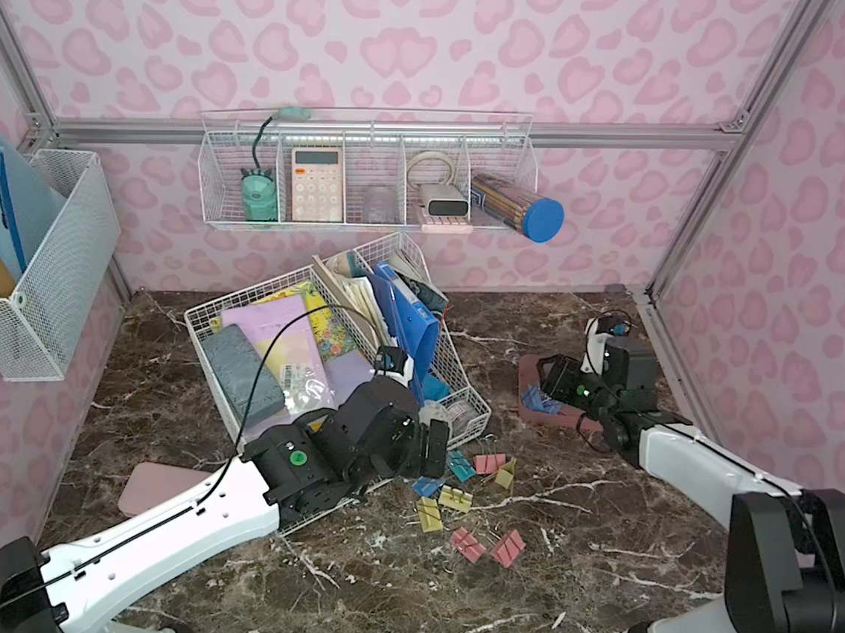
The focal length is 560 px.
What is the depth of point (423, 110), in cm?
96.2
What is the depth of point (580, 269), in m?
1.229
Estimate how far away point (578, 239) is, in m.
1.171
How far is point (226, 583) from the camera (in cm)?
84.6
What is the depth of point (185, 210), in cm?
110.9
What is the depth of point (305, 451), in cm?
51.3
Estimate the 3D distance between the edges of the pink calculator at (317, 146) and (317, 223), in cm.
13.2
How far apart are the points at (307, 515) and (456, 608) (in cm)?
42.8
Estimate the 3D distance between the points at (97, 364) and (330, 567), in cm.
66.4
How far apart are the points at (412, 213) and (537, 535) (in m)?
0.560
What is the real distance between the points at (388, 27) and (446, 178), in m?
0.271
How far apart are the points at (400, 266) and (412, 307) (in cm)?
10.6
